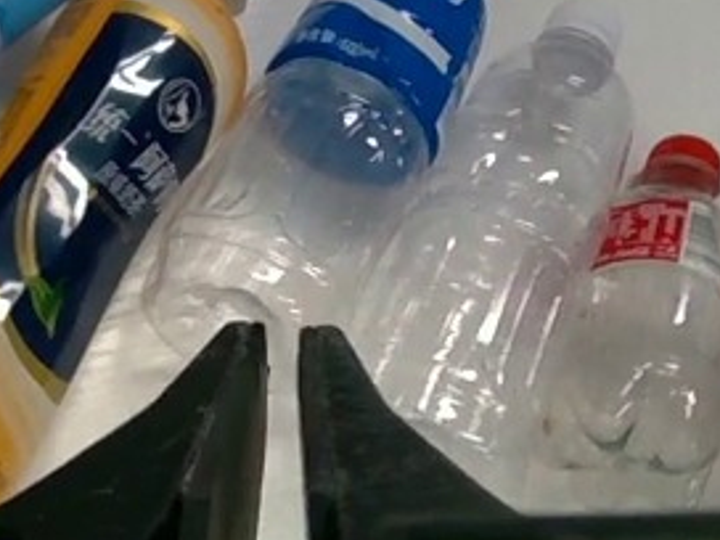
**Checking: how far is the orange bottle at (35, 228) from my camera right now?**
~0.267 metres

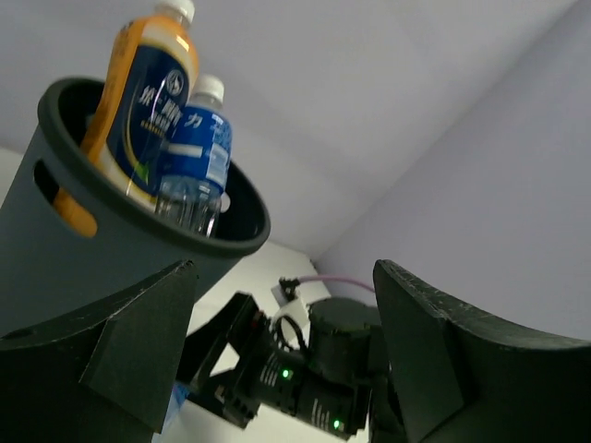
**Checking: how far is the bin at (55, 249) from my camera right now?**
~0.244 metres

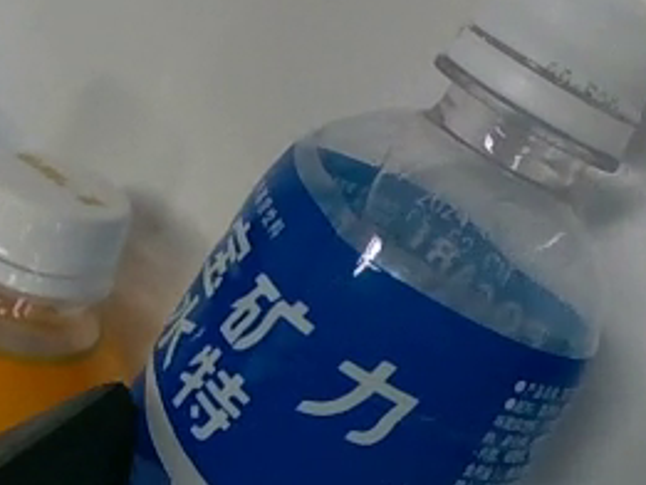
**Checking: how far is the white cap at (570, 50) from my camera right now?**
~0.137 metres

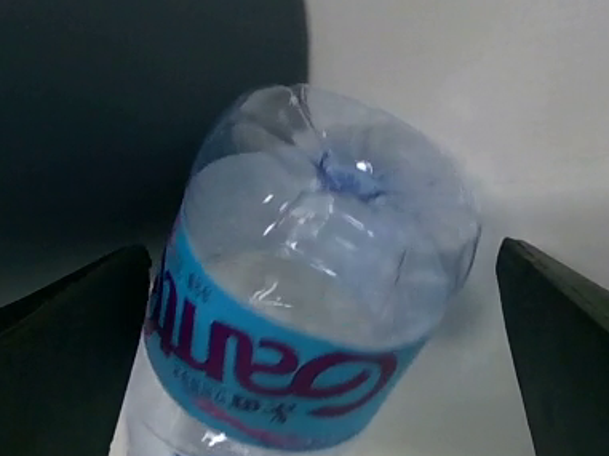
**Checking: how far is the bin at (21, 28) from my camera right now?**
~0.110 metres

